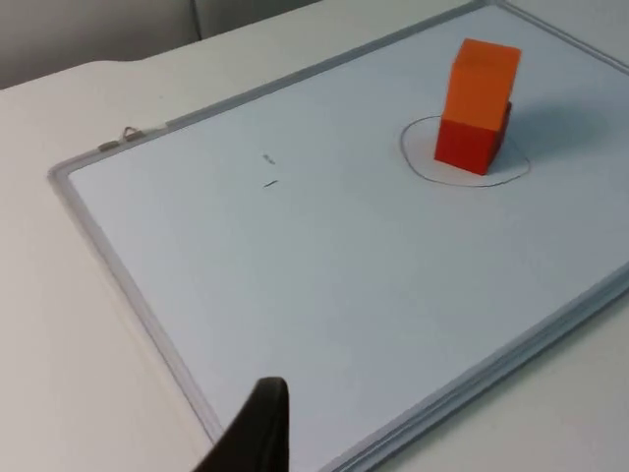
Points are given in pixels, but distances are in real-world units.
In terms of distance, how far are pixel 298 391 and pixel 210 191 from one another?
0.719 ft

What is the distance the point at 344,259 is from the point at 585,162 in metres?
0.26

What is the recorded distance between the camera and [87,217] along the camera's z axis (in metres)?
0.54

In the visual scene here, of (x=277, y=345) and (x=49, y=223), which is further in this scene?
(x=49, y=223)

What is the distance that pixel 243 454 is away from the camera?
0.267 ft

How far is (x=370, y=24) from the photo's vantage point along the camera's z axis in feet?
2.50

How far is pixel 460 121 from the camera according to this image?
52.5cm

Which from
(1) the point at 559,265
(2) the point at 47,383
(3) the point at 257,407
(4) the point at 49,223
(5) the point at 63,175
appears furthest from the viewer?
(5) the point at 63,175

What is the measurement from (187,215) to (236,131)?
0.12 metres

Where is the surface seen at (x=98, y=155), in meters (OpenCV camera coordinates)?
(-0.212, -0.088, 0.589)

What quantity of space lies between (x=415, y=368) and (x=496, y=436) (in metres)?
0.07

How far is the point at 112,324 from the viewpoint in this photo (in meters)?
0.46

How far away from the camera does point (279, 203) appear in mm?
541

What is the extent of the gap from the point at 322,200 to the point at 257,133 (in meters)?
0.12

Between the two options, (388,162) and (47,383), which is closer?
(47,383)

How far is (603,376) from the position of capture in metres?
0.43

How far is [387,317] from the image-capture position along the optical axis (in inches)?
18.10

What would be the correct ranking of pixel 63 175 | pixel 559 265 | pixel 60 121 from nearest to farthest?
pixel 559 265, pixel 63 175, pixel 60 121

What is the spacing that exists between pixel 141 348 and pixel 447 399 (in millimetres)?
224

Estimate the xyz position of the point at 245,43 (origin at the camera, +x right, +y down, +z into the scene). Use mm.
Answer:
(-88, -246, 734)

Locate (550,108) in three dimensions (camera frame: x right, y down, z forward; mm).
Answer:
(240, -142, 626)

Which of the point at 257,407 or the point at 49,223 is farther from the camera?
the point at 49,223

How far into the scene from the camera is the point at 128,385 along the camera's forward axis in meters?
0.43
